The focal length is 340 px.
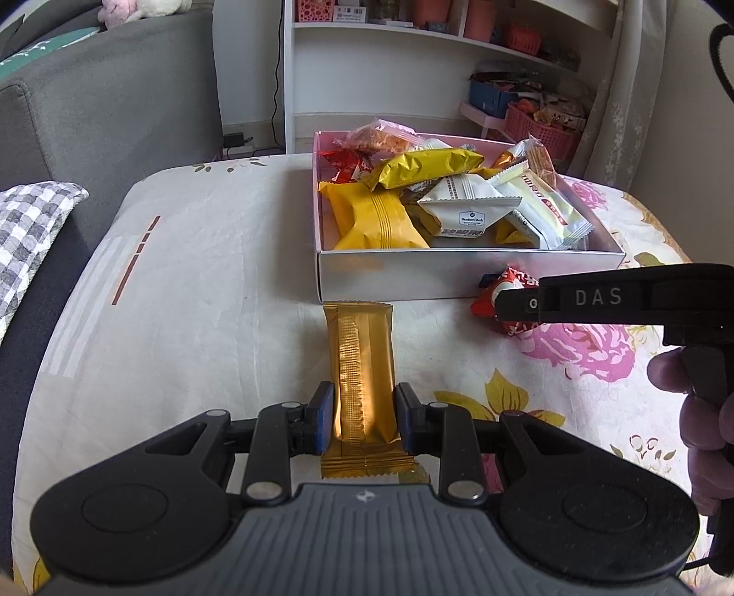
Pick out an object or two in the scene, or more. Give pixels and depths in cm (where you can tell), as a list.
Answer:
- grey sofa (115, 106): 33.9 cm
- checked cushion (32, 239)
- pink box (413, 280): 21.9 cm
- long gold snack bar (363, 362): 15.1 cm
- packet (491, 298)

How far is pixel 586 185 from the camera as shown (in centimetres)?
41.1

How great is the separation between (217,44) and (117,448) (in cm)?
113.4

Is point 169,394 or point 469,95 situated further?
point 469,95

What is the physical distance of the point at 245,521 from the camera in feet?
0.163

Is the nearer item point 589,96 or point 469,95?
point 589,96

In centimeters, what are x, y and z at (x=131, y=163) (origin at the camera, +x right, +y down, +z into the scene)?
(-38.4, -24.4, 42.7)

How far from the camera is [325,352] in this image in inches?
8.03

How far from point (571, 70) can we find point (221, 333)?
1.309 m

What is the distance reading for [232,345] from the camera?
201 mm

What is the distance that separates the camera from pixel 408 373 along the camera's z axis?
0.200 metres

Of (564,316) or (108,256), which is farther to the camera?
(108,256)

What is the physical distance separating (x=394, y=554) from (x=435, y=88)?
4.382 feet

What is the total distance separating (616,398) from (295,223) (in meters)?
0.289

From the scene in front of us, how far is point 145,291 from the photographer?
0.726 ft

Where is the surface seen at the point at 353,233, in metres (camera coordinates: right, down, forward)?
(-0.007, -0.050, 0.215)

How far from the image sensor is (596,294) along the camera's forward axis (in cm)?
9.9

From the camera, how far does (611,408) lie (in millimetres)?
184
